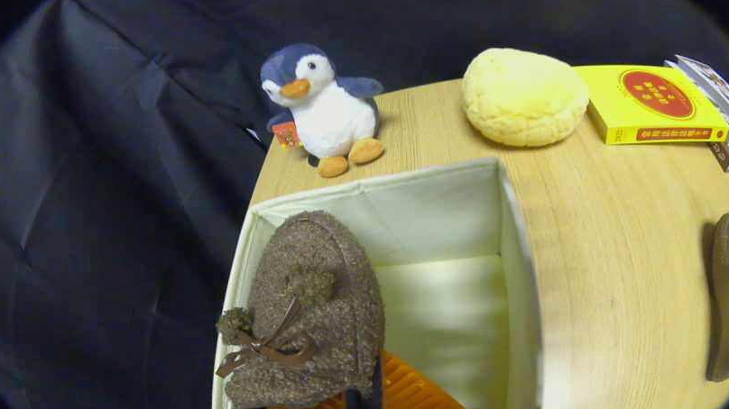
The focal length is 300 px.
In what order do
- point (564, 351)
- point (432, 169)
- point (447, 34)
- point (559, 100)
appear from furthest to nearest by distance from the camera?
point (447, 34), point (559, 100), point (564, 351), point (432, 169)

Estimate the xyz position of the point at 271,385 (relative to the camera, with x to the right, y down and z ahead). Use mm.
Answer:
(-37, 79, 89)

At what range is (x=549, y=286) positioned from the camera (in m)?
0.252

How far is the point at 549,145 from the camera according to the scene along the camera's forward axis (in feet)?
1.111

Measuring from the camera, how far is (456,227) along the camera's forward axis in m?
0.224

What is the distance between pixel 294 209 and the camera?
0.707 ft

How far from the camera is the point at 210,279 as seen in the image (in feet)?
2.381

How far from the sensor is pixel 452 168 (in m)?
0.165

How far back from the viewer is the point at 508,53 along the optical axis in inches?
12.00

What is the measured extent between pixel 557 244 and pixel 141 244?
31.67 inches

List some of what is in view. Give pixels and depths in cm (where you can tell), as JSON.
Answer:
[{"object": "fuzzy shoe", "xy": [308, 316]}, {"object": "table", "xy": [618, 259], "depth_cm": 22.8}, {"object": "open box", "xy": [515, 259]}]

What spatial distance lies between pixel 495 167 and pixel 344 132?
279mm

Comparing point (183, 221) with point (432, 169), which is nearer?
point (432, 169)

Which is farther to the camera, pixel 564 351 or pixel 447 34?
pixel 447 34

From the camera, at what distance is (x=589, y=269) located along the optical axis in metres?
0.240

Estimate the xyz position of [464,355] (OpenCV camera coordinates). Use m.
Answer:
(0.094, 0.159, 0.230)

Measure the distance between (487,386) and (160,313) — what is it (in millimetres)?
697

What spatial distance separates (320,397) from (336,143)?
37.4 centimetres
